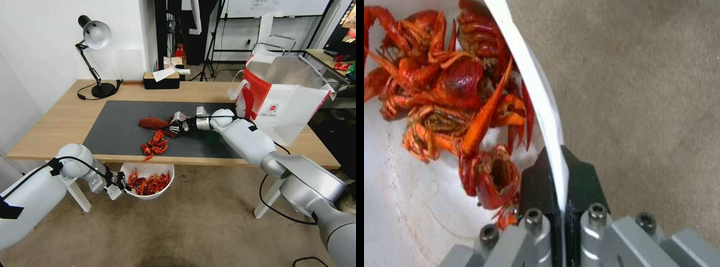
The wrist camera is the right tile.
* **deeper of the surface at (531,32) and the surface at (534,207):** the surface at (531,32)
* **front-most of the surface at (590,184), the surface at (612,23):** the surface at (590,184)
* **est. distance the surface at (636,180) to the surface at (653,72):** 23.7 cm
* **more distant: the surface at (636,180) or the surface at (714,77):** the surface at (636,180)
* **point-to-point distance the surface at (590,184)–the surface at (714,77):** 65.3 cm
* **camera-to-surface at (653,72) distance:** 64.3 cm
